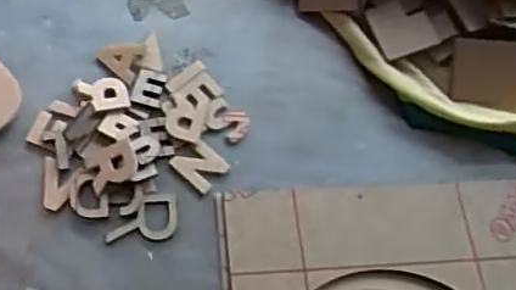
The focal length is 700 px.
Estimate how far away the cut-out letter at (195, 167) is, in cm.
41.2
